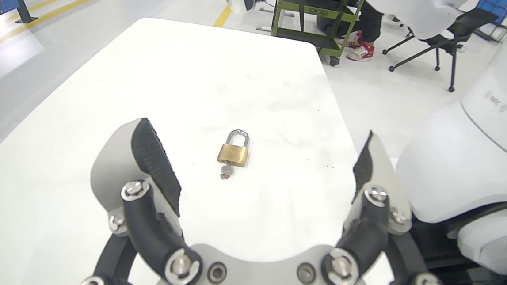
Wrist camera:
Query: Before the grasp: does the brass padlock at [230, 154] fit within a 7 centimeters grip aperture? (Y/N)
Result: Y
